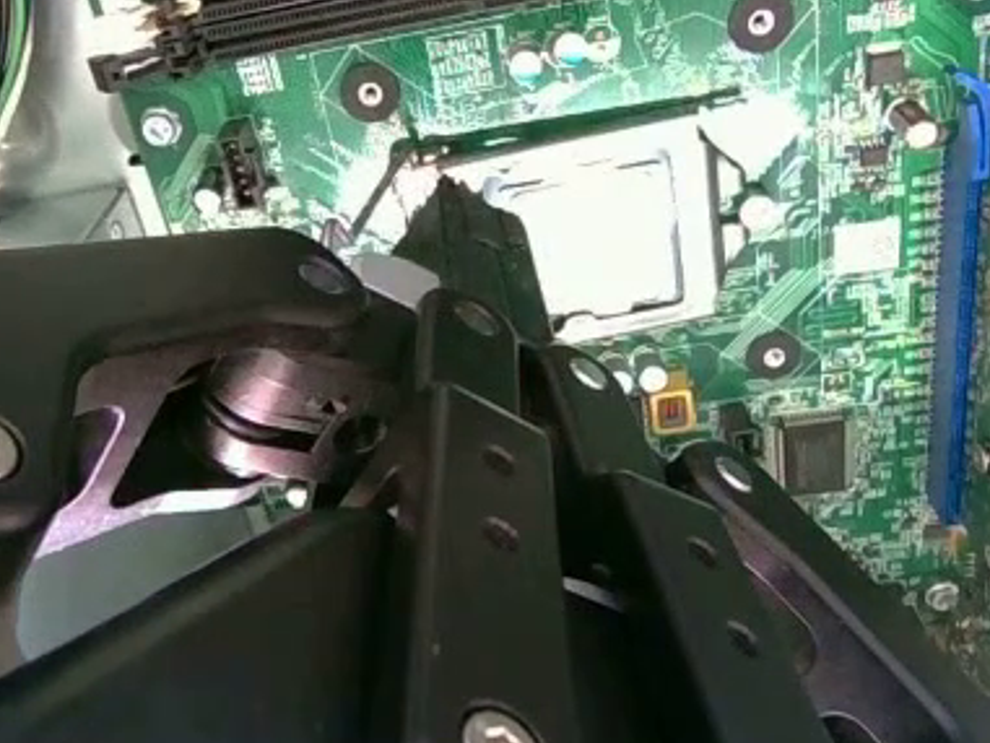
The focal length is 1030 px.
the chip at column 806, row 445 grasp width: 1.7 cm.
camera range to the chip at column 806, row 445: 23.8 cm.
